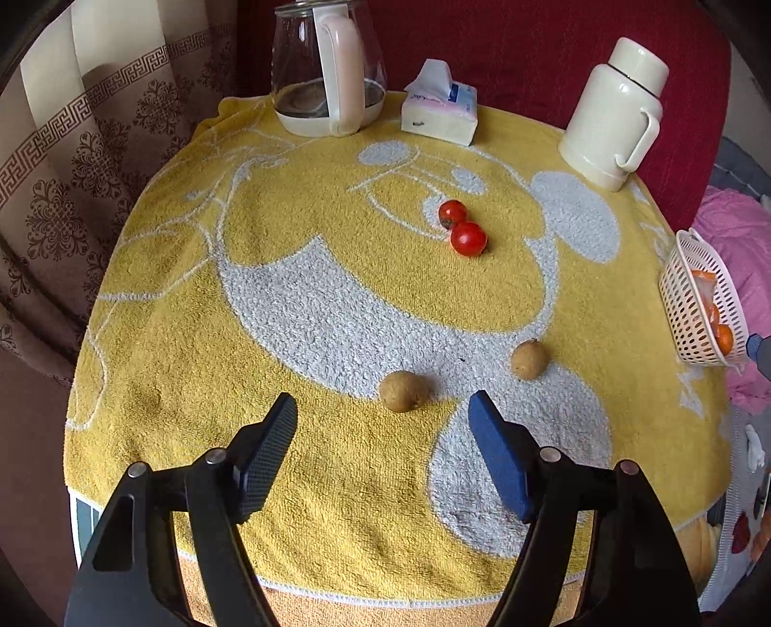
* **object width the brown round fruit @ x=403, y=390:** 30 millimetres
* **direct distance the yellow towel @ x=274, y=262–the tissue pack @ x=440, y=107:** 264 millimetres
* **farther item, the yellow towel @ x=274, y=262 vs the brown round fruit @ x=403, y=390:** the yellow towel
